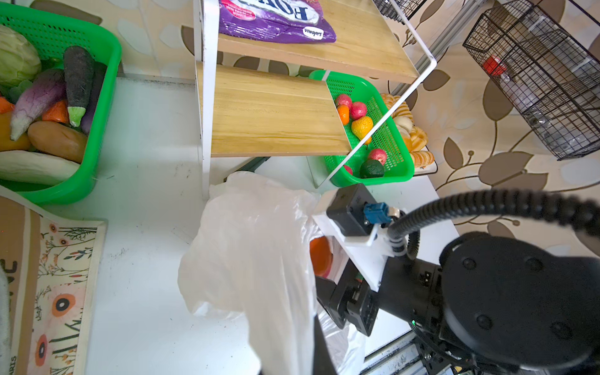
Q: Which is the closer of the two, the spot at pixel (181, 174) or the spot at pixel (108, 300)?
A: the spot at pixel (108, 300)
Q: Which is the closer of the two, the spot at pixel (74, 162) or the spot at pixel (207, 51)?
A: the spot at pixel (207, 51)
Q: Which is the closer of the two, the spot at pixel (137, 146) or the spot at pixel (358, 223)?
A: the spot at pixel (358, 223)
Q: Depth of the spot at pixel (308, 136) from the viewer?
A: about 16.5 in
